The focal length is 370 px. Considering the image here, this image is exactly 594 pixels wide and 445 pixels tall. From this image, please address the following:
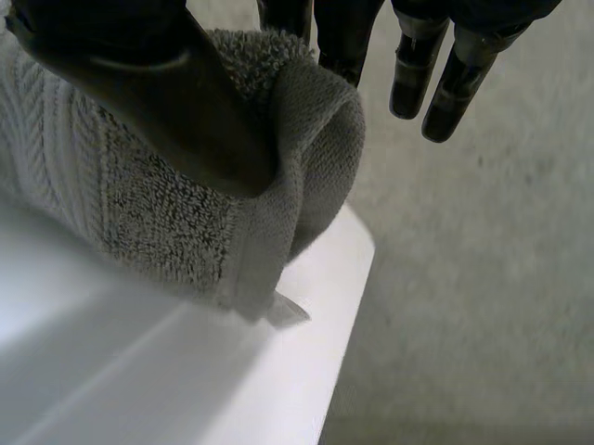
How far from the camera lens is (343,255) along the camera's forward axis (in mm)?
501

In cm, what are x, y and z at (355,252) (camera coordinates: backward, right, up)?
(-54.3, 9.2, -4.9)

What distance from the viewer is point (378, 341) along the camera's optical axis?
70.4cm

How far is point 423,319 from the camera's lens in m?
0.663

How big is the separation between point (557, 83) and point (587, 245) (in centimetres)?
24.5

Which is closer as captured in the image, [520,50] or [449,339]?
[520,50]

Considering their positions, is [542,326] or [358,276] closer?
[358,276]

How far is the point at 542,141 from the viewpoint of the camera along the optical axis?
0.530m

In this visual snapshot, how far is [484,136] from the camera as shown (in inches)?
21.78

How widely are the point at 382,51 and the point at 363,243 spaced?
302 mm

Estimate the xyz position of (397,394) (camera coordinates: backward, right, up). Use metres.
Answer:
(-0.727, 0.208, -0.350)

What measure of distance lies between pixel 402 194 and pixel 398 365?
0.340m

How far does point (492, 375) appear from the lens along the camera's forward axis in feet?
2.140

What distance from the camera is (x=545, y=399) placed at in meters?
0.633

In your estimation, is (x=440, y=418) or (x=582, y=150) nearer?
(x=582, y=150)

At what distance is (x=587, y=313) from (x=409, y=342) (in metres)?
0.283

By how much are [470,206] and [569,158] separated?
148 millimetres

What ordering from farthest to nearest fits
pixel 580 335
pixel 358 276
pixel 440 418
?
pixel 440 418 > pixel 580 335 > pixel 358 276

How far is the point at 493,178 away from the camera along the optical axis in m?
0.565

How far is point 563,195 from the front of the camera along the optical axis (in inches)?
21.24

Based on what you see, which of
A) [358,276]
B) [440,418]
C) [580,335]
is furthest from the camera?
[440,418]

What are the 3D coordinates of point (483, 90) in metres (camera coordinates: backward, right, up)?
(-0.537, 0.280, 0.191)

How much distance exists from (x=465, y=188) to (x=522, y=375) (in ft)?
1.147
